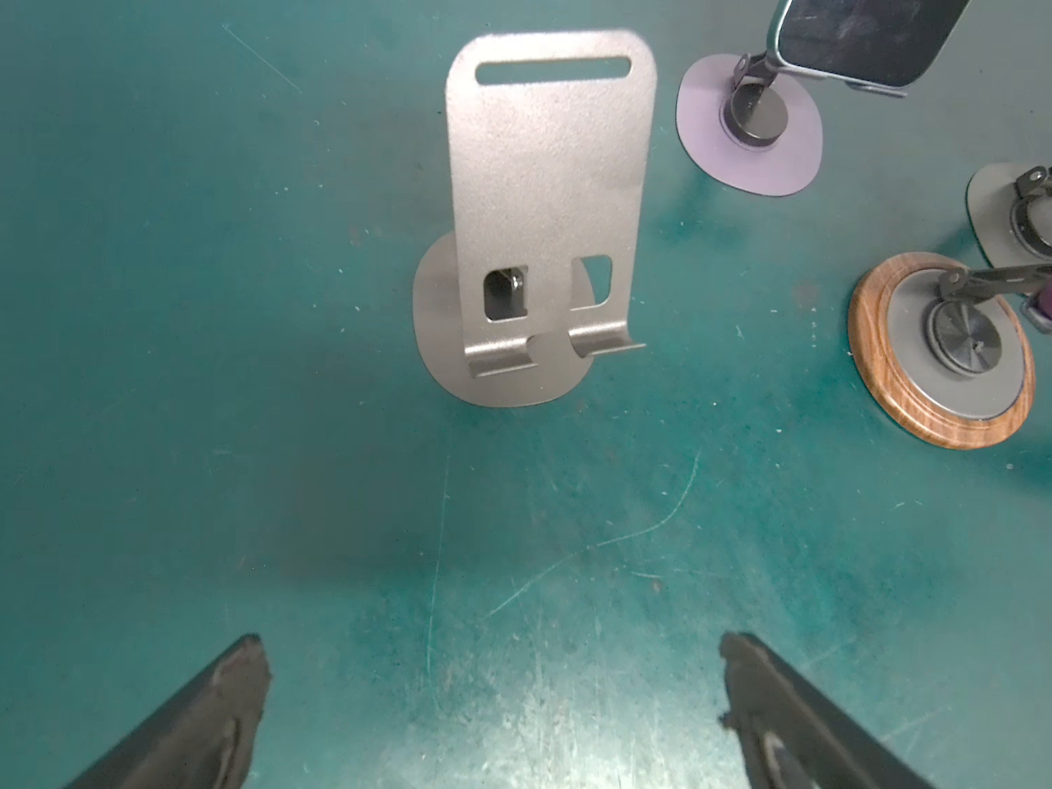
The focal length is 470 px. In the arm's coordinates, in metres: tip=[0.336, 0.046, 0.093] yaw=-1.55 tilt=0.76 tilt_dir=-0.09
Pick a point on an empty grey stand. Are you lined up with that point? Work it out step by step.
Empty grey stand: at (546, 195)
Where the gripper would land if it went straight down: (465, 616)
Gap right in the image ≈ 0.017 m
Gap up in the image ≈ 0.114 m
Image right, in the arm's axes = (cos(yaw), sin(yaw)) = (cos(-1.55), sin(-1.55)) = (0.021, -1.000)
Image up, in the arm's axes = (-sin(yaw), cos(yaw)) = (1.000, 0.021)
Move = gap right × image right + gap up × image up = 0.017 × (0.021, -1.000) + 0.114 × (1.000, 0.021) = (0.114, -0.015) m
Goal = tip + move = (0.336, 0.046) + (0.114, -0.015) = (0.450, 0.031) m
Distance to move = √(0.114² + (-0.015)²) = 0.115 m
Lined up (within 0.02 m)? 0.115 ≥ 0.02, so no
